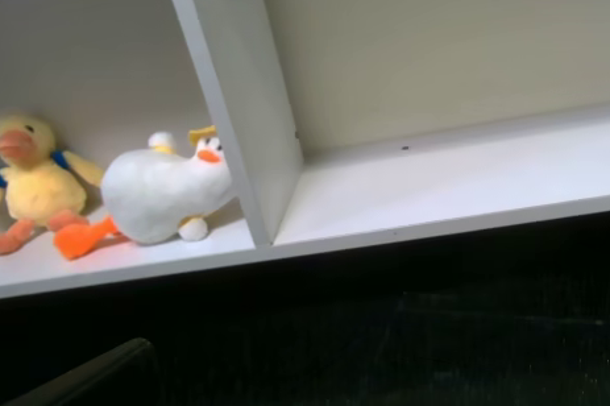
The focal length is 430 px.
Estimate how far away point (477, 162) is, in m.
0.388
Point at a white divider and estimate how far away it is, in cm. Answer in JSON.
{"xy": [218, 3], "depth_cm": 28.1}
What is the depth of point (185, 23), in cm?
24.6
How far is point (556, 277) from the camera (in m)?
0.364
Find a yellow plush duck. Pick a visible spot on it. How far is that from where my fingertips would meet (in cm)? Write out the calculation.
Where the fingertips would meet: pixel (365, 372), depth ≈ 9.7 cm
Yellow plush duck: pixel (45, 193), depth ≈ 41.4 cm
Forward = object depth - fingertip depth = 41.4 - 9.7 = 31.7 cm
Right of the fingertips ≈ -30.8 cm
Down from the fingertips ≈ -6.0 cm
Straight-line distance = √(forward² + right² + down²) = √(31.7² + (-30.8)² + (-6.0)²) = 44.6 cm
